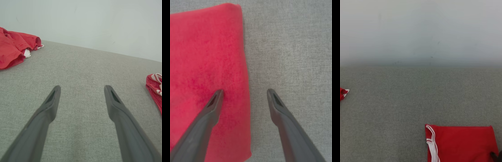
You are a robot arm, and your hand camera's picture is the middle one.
Query: Range to the spot at (258,98)? Use inches.
Result: 4.7 inches, roughly.
Query: Is the spot at (290,9) less than 4 inches from the camera? Return a boolean.
Result: False
Query: What is the depth value of the spot at (319,61)? Use inches.
Result: Maybe 4.8 inches.
Query: Depth check: is the spot at (253,7) in front of the spot at (248,141) from the camera's point of view? Return a boolean.
Result: False
Query: Guess how far the spot at (264,44) is from the lens. Use inches.
Result: It's 5.0 inches away.
Query: Q: distance between the spot at (289,93) and the spot at (319,61)? Use inches.
Result: 1.9 inches
Query: Find the distance between the spot at (289,93) and the camera. Use inches.
Result: It's about 4.7 inches away.
